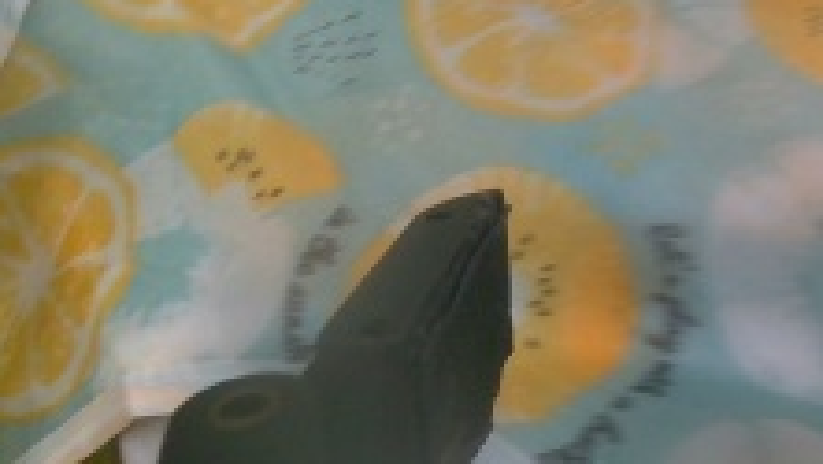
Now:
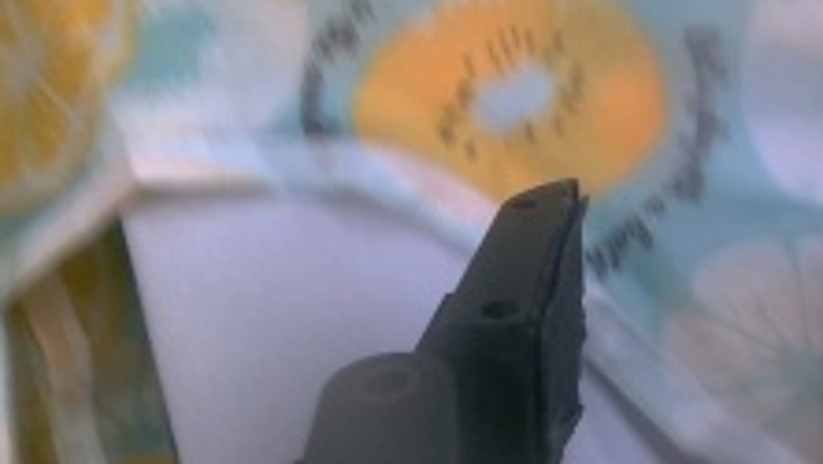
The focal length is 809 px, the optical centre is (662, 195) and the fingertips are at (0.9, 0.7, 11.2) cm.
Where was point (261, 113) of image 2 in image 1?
[246, 331]
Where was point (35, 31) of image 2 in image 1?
[45, 246]
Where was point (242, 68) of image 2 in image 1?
[230, 286]
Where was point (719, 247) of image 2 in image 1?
[688, 434]
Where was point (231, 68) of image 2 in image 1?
[220, 287]
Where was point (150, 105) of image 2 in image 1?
[144, 326]
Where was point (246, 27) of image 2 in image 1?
[234, 244]
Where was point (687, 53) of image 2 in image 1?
[653, 249]
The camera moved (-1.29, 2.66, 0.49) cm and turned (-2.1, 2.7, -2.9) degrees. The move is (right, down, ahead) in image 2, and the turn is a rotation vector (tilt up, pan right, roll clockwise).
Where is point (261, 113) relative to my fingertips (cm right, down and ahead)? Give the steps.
In image 1: (246, 331)
Lens distortion: small
Corrected for the turn = (246, 331) rotated by (2.1, -2.7, 2.9) degrees = (193, 281)
Shift in y = 281 - 113 = 168 px
Pixels from centre = 281 - 195 = 86 px
Depth = (focal length × move down - pixels from centre × move ahead) / shift = (809 × 2.66 - 86 × 0.49) / 168 = (2151.94 - 42.14) / 168 = 2109.8 / 168 = 12.6 cm
Right of the camera = (x - centre x) × depth / focal length = (261 - 662) × 12.6 / 809 = -6.2 cm
Down from the camera = (y - centre y) × depth / focal length = (113 - 195) × 12.6 / 809 = -1.3 cm
Offset = (right, down, depth) - fingertips = (-6.2, -1.3, 12.6) - (0.9, 0.7, 11.2) = (-7.1, -2.0, 1.4) cm
Between the fingers? no
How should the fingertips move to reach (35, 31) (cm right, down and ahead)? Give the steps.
In image 1: (45, 246)
Lens distortion: small
Corrected for the turn = (45, 246) rotated by (2.1, -2.7, 2.9) degrees = (-18, 184)
Shift in y = 184 - 31 = 153 px
Pixels from centre = 184 - 195 = -11 px
Depth = (focal length × move down - pixels from centre × move ahead) / shift = (809 × 2.66 - (-11) × 0.49) / 153 = (2151.94 - (-5.39)) / 153 = 2157.33 / 153 = 14.1 cm
Right of the camera ≈ -11.1 cm
Down from the camera ≈ -2.9 cm
Offset = (right, down, depth) - fingertips = (-11.1, -2.9, 14.1) - (0.9, 0.7, 11.2) = (-12.0, -3.6, 2.9) cm
Between the fingers? no
